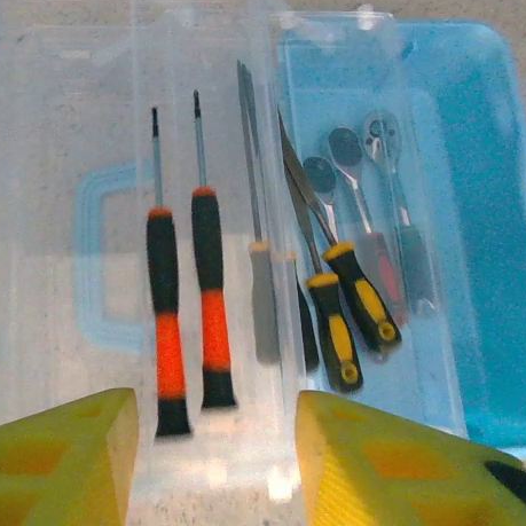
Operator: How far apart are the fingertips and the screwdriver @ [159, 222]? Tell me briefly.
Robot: Roughly 11.2 cm.
